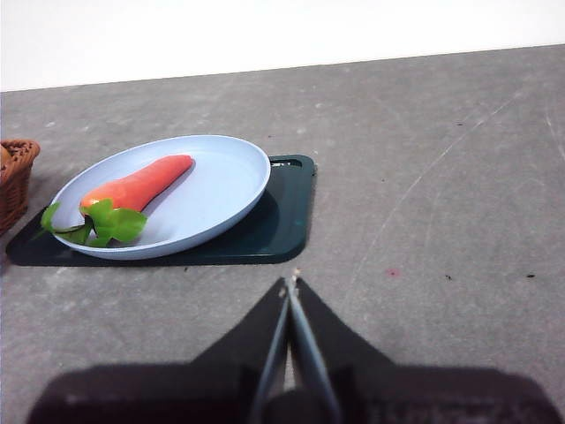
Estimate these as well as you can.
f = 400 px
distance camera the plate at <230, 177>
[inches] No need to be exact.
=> 16
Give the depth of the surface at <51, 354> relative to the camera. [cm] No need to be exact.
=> 26
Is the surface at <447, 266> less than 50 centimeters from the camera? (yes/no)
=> yes
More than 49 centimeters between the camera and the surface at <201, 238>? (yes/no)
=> no
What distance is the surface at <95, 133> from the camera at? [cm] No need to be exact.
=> 58
